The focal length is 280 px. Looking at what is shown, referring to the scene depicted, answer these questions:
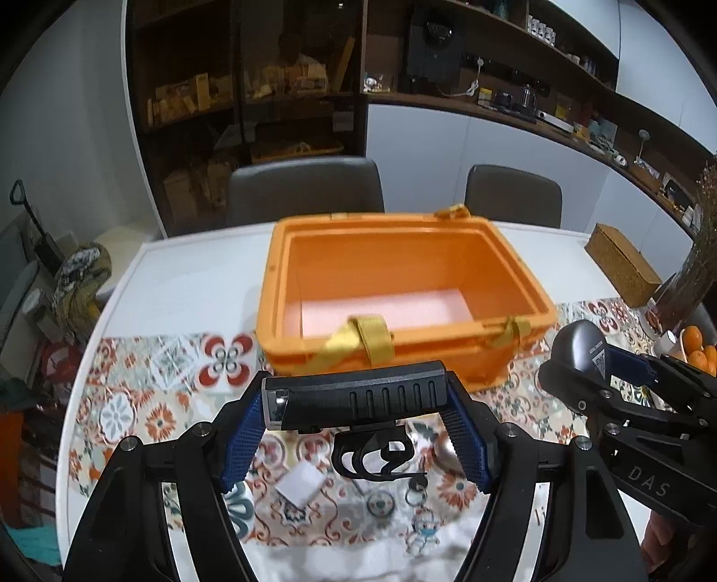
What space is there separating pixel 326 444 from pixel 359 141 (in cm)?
92.9

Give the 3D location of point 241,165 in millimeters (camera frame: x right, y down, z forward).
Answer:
(-431, -527, 883)

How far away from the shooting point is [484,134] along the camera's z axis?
0.835 metres

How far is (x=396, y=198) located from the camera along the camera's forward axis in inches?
39.30

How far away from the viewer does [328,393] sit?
95 millimetres

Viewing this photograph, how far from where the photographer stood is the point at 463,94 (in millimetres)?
1010

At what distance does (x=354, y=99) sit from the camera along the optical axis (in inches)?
31.30

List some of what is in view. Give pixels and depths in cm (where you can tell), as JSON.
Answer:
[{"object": "open orange crate", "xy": [403, 286], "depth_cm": 41.6}, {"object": "keyring", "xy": [416, 484]}, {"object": "white table", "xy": [179, 277], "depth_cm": 46.5}, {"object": "white block", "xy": [302, 481], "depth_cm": 23.5}]

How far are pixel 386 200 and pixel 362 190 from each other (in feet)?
1.320

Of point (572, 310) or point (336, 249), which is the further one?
point (572, 310)

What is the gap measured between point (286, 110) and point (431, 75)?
77.1 centimetres

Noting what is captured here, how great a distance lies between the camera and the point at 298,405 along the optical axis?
94 millimetres

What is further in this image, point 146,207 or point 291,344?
point 146,207

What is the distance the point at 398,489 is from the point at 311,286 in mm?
289

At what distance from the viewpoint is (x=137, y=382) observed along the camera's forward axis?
310mm

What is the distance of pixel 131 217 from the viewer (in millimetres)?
1133

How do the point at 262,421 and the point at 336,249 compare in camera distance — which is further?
the point at 336,249

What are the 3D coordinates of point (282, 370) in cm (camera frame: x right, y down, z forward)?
(-6.1, 5.5, 22.1)
